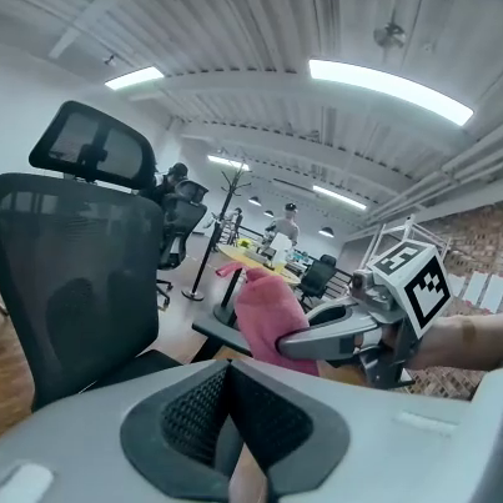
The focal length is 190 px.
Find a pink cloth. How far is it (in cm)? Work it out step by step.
Location: (268, 310)
Edge pixels: (241, 333), (300, 307)
Size in the image = √((300 - 241)² + (333 - 307)²) = 64 px
Real size ≈ 7.6 cm
Distance = focal length × real size / size in the image = 190 × 7.6 / 64 = 22.6 cm
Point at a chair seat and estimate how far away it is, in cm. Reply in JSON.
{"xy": [152, 361], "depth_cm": 57.1}
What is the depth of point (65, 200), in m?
0.272
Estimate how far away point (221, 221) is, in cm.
205.5
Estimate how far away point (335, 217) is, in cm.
453.0
